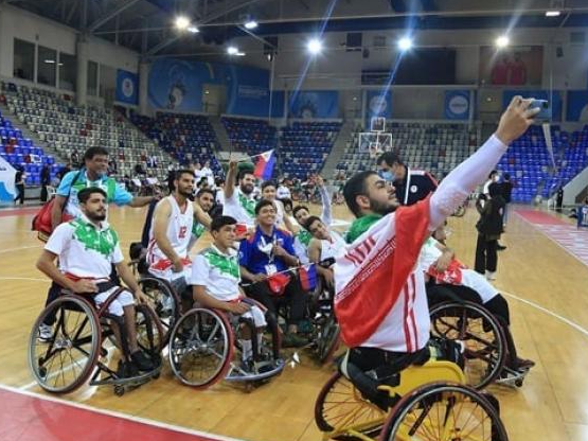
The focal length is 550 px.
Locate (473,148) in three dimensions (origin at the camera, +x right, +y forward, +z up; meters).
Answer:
(8.00, 24.38, 3.20)

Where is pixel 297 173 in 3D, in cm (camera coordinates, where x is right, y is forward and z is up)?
(17, 2672, 227)

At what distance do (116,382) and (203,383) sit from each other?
46 cm

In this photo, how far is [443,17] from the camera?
1923 cm

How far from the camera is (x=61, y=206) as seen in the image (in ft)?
12.8

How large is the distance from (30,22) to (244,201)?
60.7 feet

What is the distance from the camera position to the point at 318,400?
2442 mm

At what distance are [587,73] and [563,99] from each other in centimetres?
144

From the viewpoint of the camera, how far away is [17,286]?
5.56m

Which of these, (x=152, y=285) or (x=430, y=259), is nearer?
(x=430, y=259)

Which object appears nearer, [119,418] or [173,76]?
[119,418]

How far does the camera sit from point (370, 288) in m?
1.81

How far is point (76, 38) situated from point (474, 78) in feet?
55.8

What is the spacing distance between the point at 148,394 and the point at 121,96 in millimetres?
23643

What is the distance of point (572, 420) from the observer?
280 cm

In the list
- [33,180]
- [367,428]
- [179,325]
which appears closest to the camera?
[367,428]

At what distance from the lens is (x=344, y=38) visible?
88.1 feet

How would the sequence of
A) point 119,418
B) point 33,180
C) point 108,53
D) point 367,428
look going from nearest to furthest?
point 367,428
point 119,418
point 33,180
point 108,53

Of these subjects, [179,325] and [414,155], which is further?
[414,155]

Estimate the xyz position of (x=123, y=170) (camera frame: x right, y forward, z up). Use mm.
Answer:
(-6094, 20208, 1802)

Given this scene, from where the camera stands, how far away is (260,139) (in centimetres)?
2861

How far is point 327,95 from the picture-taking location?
28.5 metres

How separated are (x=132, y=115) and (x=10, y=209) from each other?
1296cm
